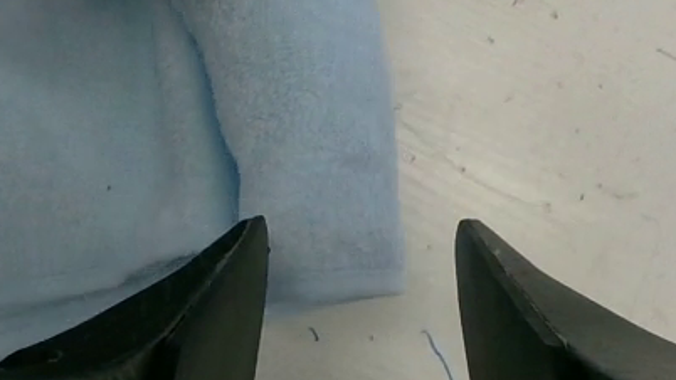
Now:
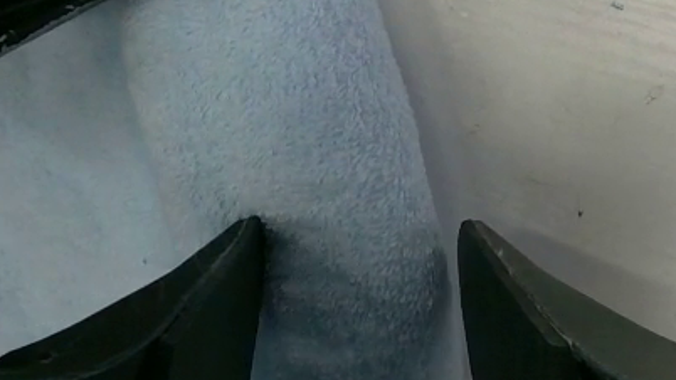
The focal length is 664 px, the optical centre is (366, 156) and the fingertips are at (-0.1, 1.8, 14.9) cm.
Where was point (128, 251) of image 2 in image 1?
[87, 180]
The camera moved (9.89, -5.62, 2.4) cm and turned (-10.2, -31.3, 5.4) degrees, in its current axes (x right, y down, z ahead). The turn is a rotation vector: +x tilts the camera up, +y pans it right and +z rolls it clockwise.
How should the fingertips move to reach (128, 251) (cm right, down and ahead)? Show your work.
In image 1: (87, 180)
Lens distortion: small
With the camera's turn undone = (87, 180) rotated by (10.2, 31.3, -5.4) degrees = (463, 69)
Disparity in x = 463 - 128 = 335 px
Pixels from centre = 463 - 366 = 97 px
Depth = (focal length * move right - pixels from centre * move ahead) / disparity = (664 * 9.89 - 97 * 2.4) / 335 = (6566.96 - 232.8) / 335 = 6334.16 / 335 = 18.9 cm
Right of the camera = (x - centre x) * depth / focal length = (128 - 366) * 18.9 / 664 = -6.8 cm
Down from the camera = (y - centre y) * depth / focal length = (251 - 156) * 18.9 / 664 = 2.7 cm
Offset = (right, down, depth) - fingertips = (-6.8, 2.7, 18.9) - (-0.1, 1.8, 14.9) = (-6.7, 0.9, 4.0) cm
If I closed now, would that point be between the fingertips? no
